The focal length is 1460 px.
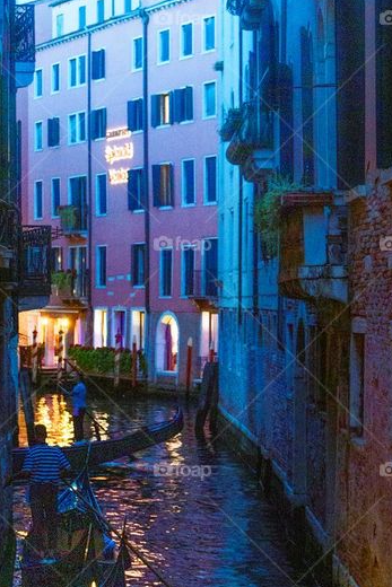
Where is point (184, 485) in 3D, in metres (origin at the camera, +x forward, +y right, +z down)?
(23.57, -0.18, 3.13)

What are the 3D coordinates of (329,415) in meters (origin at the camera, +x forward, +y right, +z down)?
(15.54, 1.41, 1.30)

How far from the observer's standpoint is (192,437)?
31.9 metres

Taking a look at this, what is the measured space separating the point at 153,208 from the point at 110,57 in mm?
5921

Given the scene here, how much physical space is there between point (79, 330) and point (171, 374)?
7.86 m

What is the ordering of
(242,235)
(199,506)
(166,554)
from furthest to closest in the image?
(242,235) → (199,506) → (166,554)

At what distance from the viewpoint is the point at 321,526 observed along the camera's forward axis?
1618 centimetres

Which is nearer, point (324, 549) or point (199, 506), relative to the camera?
point (324, 549)

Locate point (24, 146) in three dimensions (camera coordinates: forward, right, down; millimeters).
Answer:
(50123, -5886, -5039)

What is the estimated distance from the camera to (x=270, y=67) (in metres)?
18.8

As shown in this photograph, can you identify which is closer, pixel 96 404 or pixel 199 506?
pixel 199 506

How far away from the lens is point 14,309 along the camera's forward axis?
62.0ft

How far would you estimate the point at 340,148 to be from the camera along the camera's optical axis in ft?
42.5

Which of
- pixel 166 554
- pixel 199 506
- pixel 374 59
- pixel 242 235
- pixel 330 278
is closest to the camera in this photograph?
pixel 374 59

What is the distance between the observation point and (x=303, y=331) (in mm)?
18064

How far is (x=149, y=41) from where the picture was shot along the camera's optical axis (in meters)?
42.6

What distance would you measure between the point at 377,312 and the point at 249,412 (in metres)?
15.5

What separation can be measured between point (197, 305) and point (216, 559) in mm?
21788

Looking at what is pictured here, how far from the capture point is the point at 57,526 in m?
14.3

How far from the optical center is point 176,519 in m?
20.3

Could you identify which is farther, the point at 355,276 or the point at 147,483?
the point at 147,483

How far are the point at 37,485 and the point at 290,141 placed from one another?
5657 mm

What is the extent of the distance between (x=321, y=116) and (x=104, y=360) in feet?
89.9
